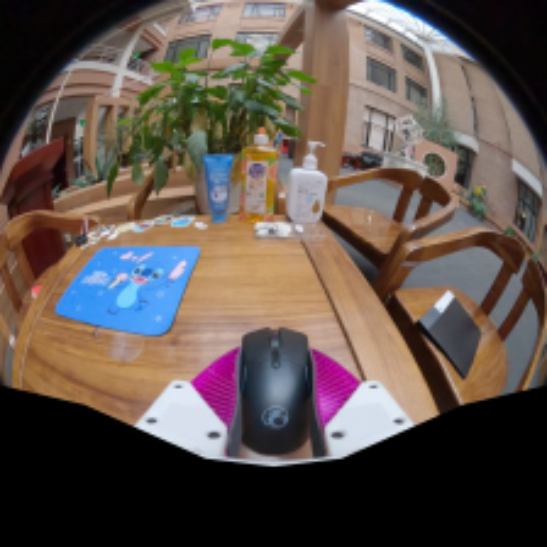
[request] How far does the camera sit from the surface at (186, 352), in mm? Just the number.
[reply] 209
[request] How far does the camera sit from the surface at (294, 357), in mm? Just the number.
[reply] 130
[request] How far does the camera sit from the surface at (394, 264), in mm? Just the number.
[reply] 569
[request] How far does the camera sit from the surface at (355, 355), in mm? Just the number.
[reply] 222
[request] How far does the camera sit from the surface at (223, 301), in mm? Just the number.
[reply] 279
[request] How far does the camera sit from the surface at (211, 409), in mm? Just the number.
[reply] 80
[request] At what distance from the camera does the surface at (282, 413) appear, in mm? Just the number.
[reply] 101
